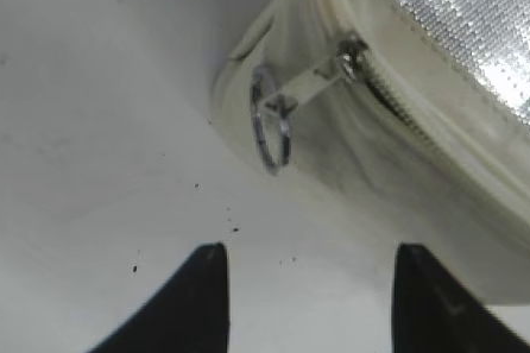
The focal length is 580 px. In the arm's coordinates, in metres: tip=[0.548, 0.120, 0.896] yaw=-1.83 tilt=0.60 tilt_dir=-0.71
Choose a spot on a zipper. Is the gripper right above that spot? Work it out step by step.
Zipper: pixel (390, 98)
Spot straight below the gripper: (212, 255)
Error right in the picture: about 0.018 m
Error up in the picture: about 0.043 m
Picture right, in the arm's axes = (cos(yaw), sin(yaw)) = (cos(-1.83), sin(-1.83)) = (-0.256, -0.967)
Picture up, in the arm's axes = (-sin(yaw), cos(yaw)) = (0.967, -0.256)
Move = error right * picture right + error up * picture up = 0.018 * (-0.256, -0.967) + 0.043 * (0.967, -0.256) = (0.037, -0.028) m
Goal = tip + move = (0.548, 0.120) + (0.037, -0.028) = (0.585, 0.092) m
Distance to move = sqrt(0.037^2 + (-0.028)^2) = 0.046 m
Lined up (within 0.02 m)? 0.046 >= 0.02, so no
